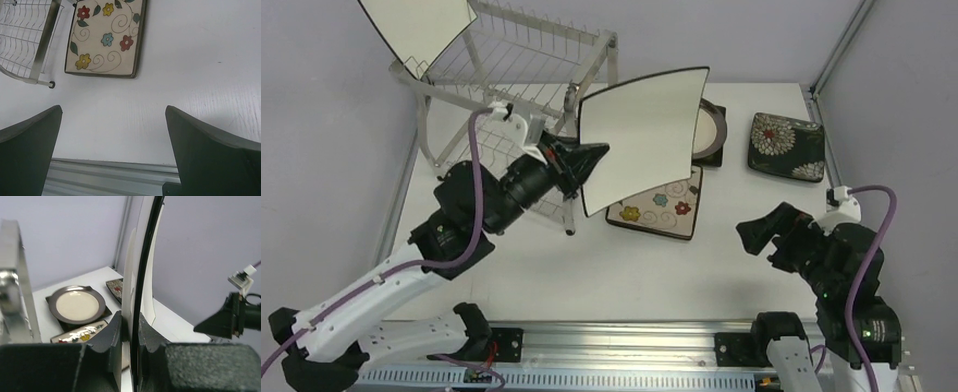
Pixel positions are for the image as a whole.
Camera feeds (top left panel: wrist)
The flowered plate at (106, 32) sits 442 mm from the camera.
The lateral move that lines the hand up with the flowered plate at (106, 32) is 16 mm left.
